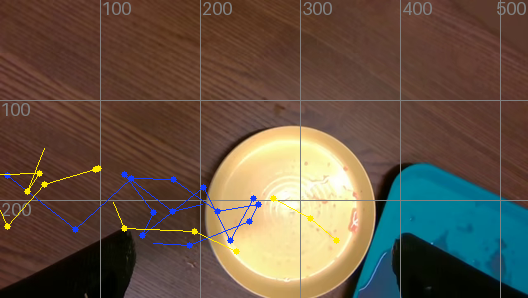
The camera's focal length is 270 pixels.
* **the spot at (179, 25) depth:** 31.4 centimetres
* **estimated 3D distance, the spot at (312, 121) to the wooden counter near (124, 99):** 21.9 centimetres
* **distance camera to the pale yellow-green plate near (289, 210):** 30.4 centimetres
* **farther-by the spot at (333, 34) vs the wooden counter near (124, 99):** 5.3 centimetres
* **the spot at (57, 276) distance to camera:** 6.2 centimetres
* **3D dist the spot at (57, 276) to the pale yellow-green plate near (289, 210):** 25.7 centimetres
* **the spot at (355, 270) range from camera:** 32.1 centimetres
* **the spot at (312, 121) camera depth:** 33.2 centimetres
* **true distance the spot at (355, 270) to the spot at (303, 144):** 16.5 centimetres
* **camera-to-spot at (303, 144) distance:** 30.5 centimetres
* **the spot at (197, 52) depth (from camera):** 31.5 centimetres
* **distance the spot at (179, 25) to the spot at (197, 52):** 3.8 centimetres
